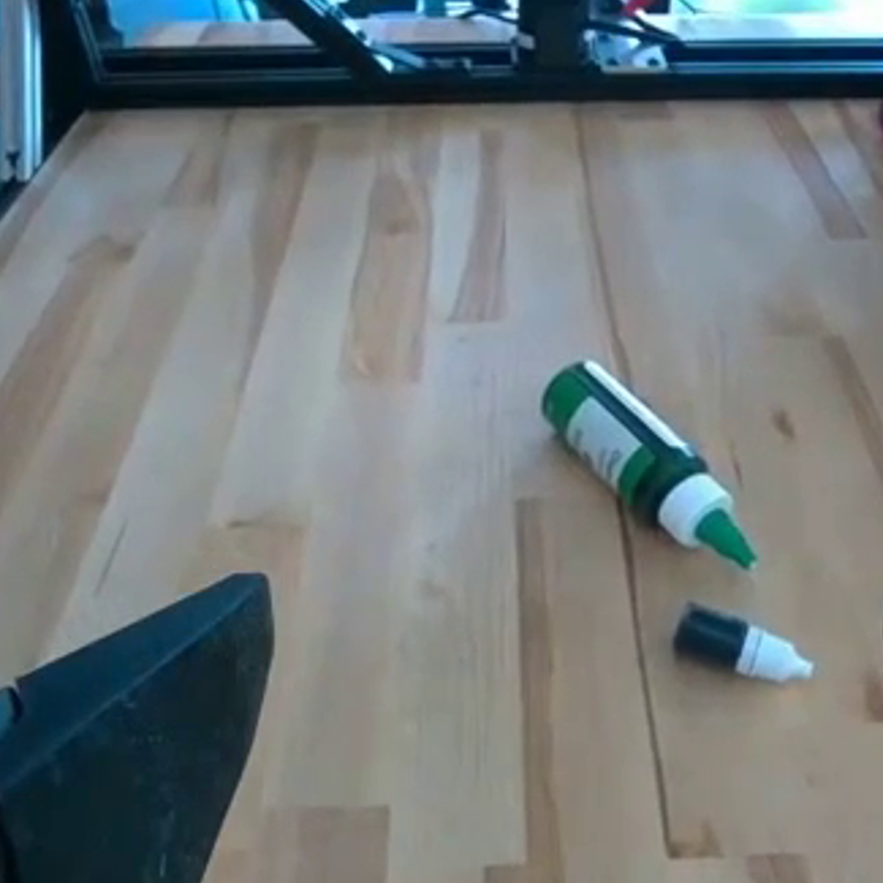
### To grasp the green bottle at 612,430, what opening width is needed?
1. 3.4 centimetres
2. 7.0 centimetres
1

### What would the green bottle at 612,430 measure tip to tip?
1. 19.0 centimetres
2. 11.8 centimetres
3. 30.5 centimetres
2

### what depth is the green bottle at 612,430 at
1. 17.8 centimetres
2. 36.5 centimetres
2

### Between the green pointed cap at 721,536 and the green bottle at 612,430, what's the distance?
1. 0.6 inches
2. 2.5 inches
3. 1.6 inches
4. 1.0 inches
2

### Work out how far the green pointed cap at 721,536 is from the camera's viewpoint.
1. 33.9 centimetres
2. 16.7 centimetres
1

